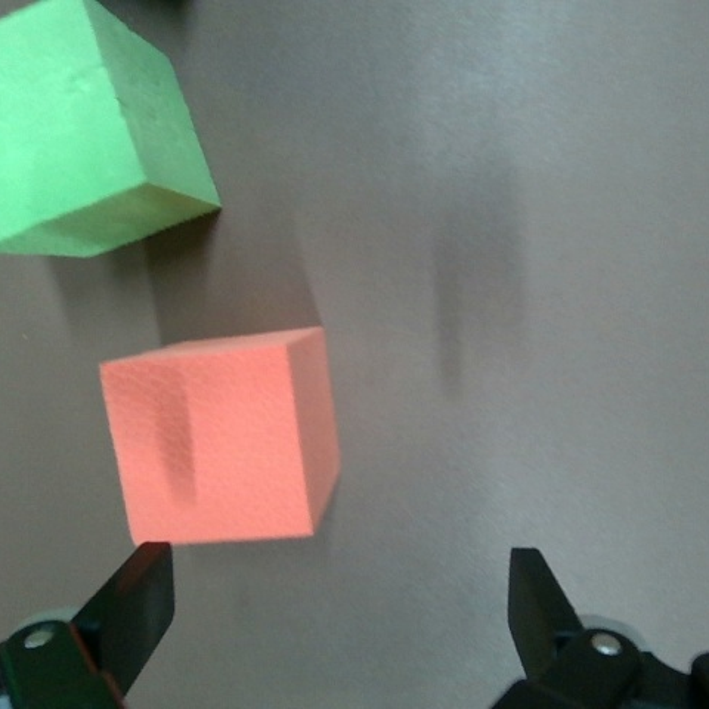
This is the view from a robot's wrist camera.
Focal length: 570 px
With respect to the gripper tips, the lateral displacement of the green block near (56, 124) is 8.4 cm left.
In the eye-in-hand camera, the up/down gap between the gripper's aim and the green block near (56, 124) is 13.1 cm up.
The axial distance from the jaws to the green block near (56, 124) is 1.3 cm.
